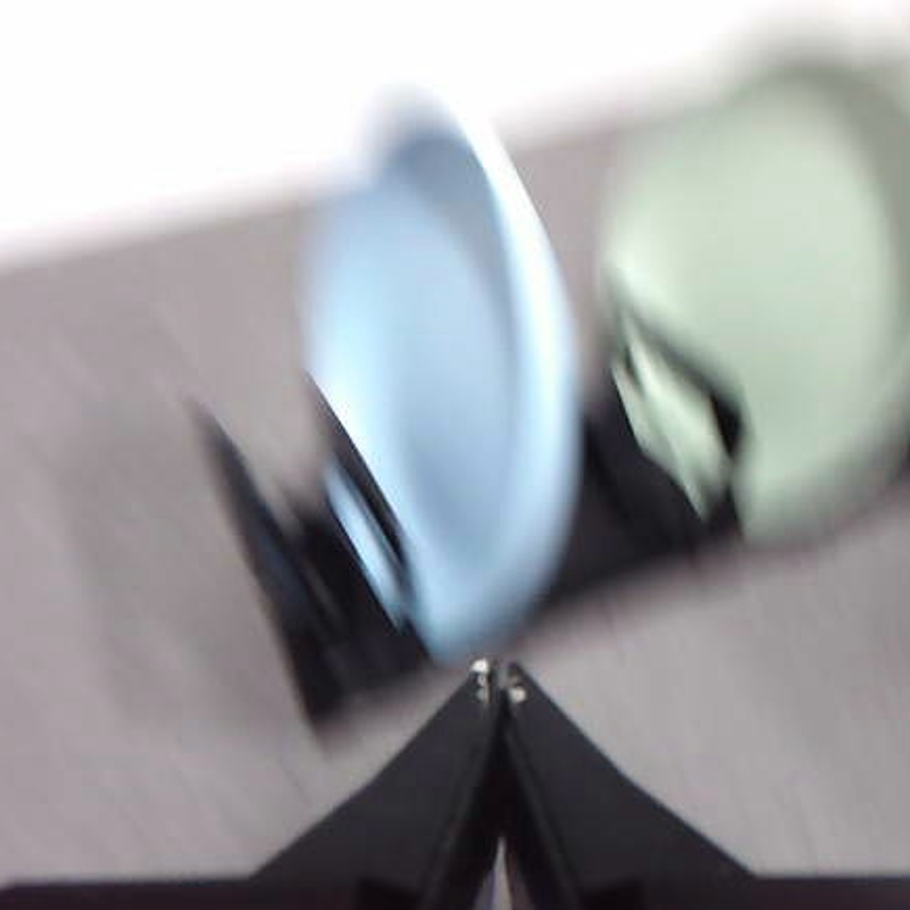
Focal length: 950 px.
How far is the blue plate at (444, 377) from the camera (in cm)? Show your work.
True size ≈ 21.4 cm
Edges: (402, 115), (489, 647)
Apparent size = √((489 − 402)² + (647 − 115)²) = 539 px
Depth = focal length × true size / apparent size = 950 × 21.4 / 539 = 37.7 cm
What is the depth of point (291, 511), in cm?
50.6
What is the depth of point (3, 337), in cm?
66.2
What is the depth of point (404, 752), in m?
0.10
